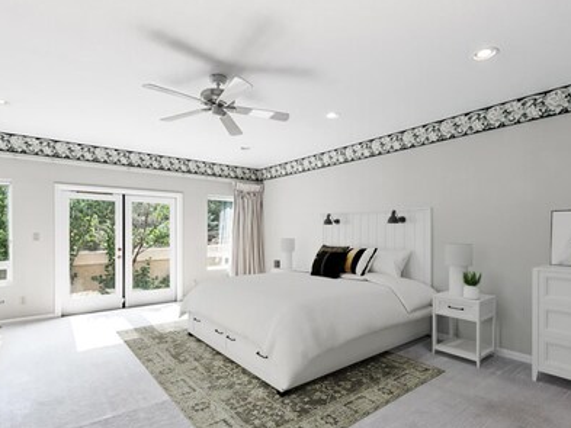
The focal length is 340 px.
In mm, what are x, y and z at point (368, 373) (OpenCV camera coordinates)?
(740, 1439, 2982)

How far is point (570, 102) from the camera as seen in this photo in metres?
3.07

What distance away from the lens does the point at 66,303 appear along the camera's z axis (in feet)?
16.4

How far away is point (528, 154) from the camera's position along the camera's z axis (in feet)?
10.9

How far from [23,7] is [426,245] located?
4.10 metres

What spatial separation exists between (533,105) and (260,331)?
3.27 m

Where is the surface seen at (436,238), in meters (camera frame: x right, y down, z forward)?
(1.78, 0.31, 4.02)

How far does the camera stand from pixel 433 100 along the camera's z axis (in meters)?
3.41

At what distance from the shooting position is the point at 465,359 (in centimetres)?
331

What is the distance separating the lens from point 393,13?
2083mm

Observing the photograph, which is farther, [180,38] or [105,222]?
[105,222]

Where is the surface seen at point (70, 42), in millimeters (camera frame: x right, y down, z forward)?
(-1443, -1138, 2394)

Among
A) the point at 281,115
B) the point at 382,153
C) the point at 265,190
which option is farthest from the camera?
the point at 265,190

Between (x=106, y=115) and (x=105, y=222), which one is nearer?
(x=106, y=115)

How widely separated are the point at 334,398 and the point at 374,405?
29cm

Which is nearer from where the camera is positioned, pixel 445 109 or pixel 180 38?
pixel 180 38

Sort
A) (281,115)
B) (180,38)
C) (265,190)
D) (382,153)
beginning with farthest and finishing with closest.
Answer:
(265,190) → (382,153) → (281,115) → (180,38)

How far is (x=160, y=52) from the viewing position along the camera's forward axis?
251 cm

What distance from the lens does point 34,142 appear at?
478 centimetres

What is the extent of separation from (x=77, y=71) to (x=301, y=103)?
1.92m

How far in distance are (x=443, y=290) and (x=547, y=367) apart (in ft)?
4.34

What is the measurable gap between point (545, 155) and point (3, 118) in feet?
18.6

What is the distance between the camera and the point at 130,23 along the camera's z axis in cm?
219
